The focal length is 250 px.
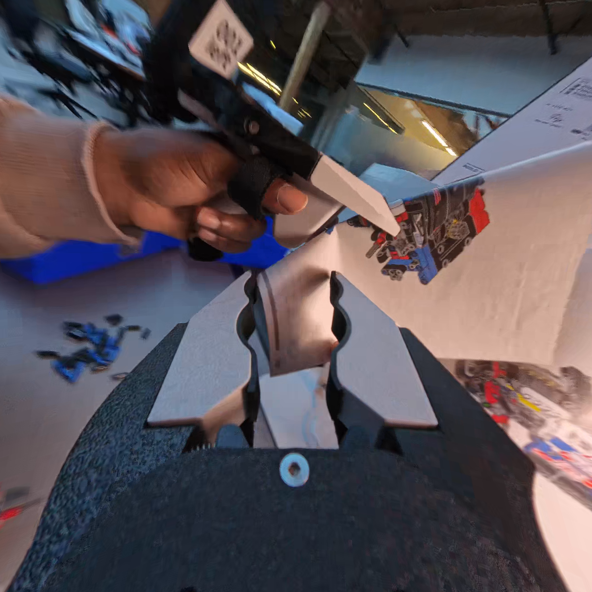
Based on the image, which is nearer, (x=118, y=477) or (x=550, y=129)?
(x=118, y=477)

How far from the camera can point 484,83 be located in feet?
10.83

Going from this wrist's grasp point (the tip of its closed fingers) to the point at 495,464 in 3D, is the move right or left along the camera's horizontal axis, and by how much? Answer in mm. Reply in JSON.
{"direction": "right", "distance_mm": 43}

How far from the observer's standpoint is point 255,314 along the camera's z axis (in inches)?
16.94

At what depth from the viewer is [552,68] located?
2.78m

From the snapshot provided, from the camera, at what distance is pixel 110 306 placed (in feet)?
1.18

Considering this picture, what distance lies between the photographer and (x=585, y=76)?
283mm

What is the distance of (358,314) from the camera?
0.10 meters

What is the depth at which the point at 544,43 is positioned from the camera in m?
2.85

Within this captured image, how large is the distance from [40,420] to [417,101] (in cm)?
581.7

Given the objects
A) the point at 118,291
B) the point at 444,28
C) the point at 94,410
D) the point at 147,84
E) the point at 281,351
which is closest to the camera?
the point at 281,351

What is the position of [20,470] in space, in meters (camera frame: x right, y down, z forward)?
(-0.226, 0.144, 0.204)

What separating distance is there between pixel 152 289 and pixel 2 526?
0.30 m

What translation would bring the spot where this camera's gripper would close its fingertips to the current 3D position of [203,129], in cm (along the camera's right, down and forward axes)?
(-6.0, -9.5, 1.0)

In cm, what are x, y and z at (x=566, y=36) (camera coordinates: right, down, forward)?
(295.4, -283.3, 270.9)

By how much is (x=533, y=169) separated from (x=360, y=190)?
8.8 cm

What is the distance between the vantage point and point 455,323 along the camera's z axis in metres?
0.16

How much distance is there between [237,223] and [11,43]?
3622mm

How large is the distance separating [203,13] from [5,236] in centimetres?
17.9

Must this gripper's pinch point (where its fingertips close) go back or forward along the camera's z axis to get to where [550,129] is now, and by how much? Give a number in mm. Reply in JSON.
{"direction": "forward", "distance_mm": 116}

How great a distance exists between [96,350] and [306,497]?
0.35 metres

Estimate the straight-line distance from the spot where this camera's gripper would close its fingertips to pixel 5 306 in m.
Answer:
0.37

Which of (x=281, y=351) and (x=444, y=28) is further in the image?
(x=444, y=28)

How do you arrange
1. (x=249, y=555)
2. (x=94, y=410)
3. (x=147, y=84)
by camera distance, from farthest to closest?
(x=94, y=410)
(x=147, y=84)
(x=249, y=555)

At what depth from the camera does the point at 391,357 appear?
80 millimetres

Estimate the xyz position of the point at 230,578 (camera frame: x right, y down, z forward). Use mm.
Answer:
(-10, 43, 37)

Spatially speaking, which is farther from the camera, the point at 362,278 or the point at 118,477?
the point at 362,278
